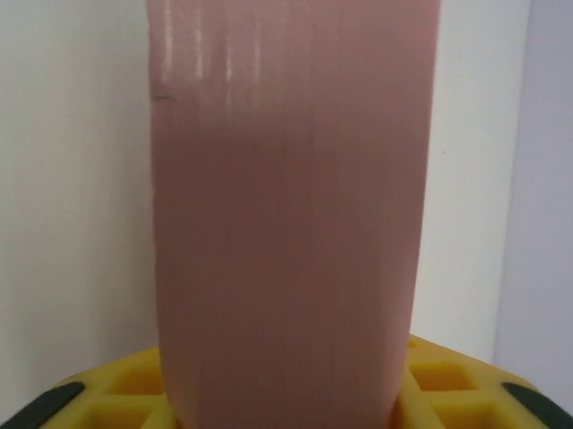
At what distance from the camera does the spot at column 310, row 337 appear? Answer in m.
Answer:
0.056
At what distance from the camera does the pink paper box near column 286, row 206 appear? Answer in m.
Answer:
0.053
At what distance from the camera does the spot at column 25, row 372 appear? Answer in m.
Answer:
0.099
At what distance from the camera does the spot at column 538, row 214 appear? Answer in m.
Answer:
0.423
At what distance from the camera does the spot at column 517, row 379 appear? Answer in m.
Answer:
0.065
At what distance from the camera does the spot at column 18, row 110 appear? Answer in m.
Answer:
0.091
